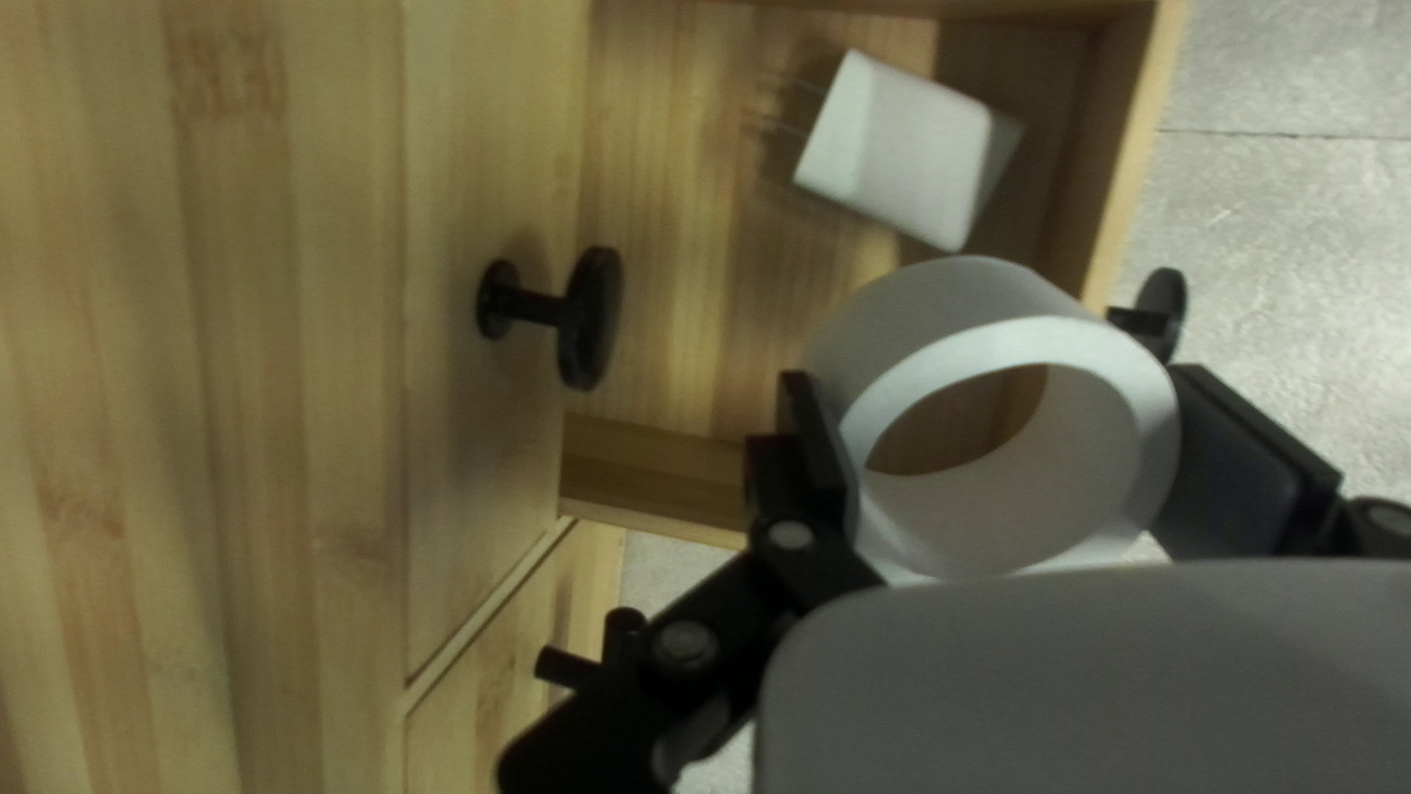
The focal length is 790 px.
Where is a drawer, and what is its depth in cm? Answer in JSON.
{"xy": [1135, 147], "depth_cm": 17.2}
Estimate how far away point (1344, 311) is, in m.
0.238
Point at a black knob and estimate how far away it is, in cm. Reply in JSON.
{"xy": [589, 317], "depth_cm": 15.7}
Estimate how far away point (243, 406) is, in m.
0.144
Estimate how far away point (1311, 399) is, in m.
0.248
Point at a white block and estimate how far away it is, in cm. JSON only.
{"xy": [897, 154], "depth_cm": 21.7}
